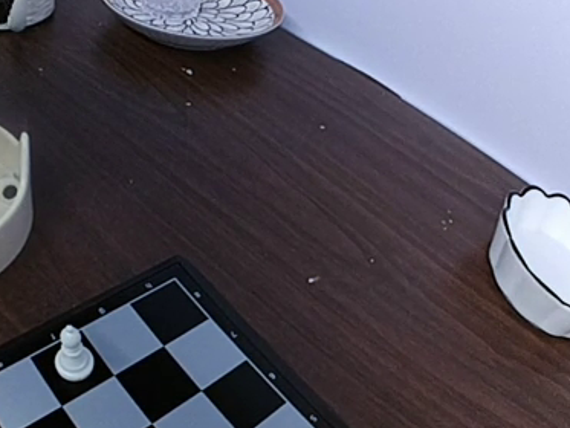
Relative to the spot at pixel <208, 411>, the spot at pixel <358, 75> is further back by 32.8 centimetres.
Seen from the camera, the spot at pixel <239, 199> lies at a depth of 37.8 centimetres.
In this image, the depth of the spot at pixel <9, 167> is roughly 31.0 centimetres.
From the look of it, the spot at pixel <269, 340> is 30.1 centimetres from the camera.
The depth of the spot at pixel <303, 318> is 31.9 centimetres.
The depth of the spot at pixel <364, 385> is 29.5 centimetres.
